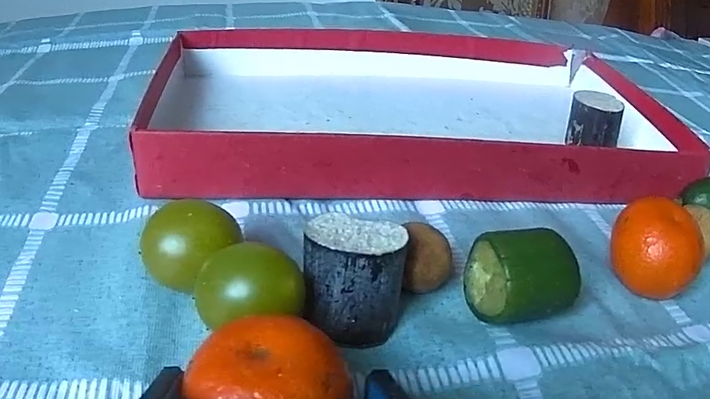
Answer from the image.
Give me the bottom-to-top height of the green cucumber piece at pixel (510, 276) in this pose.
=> Approximately 2.8 cm
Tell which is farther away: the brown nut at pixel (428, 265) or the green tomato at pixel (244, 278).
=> The brown nut
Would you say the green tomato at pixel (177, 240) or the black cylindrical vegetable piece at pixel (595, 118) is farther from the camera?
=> The black cylindrical vegetable piece
